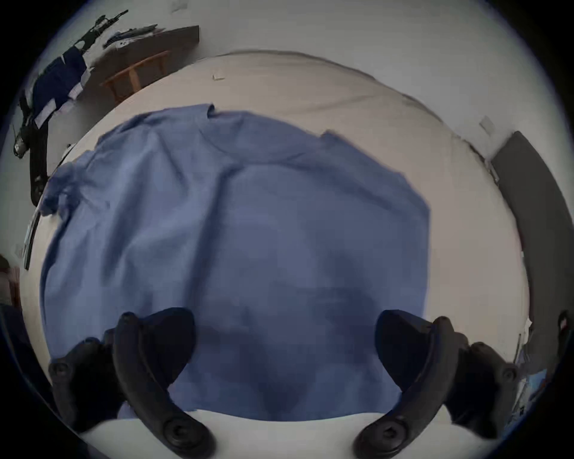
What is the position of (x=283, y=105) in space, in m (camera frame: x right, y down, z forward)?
(-0.006, -0.198, 0.221)

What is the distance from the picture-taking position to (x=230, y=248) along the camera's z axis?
116 mm

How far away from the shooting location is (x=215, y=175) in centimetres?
14.2

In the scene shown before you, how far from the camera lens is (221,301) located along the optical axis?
0.10 meters

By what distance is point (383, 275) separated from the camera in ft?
0.40

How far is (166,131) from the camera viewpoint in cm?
16.6

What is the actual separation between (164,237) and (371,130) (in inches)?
12.41

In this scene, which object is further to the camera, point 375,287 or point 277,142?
point 277,142

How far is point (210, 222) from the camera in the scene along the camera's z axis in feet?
0.40

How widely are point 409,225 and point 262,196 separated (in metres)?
0.15

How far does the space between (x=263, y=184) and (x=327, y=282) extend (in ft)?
0.32

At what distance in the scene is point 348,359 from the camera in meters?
0.09

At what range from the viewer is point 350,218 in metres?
0.14

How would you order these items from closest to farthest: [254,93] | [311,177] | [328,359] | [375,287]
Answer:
1. [328,359]
2. [375,287]
3. [311,177]
4. [254,93]

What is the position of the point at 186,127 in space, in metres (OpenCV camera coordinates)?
(-0.133, -0.136, 0.172)

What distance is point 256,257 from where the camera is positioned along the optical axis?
0.12m

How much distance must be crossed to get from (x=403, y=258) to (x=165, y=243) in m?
0.20

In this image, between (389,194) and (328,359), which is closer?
(328,359)

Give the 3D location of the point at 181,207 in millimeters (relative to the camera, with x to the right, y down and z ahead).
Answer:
(-89, -19, 124)

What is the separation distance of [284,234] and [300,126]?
0.514ft

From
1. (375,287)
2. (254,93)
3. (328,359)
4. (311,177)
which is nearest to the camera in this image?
(328,359)

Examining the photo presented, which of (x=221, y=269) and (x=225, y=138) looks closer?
(x=221, y=269)

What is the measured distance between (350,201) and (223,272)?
12.4 centimetres
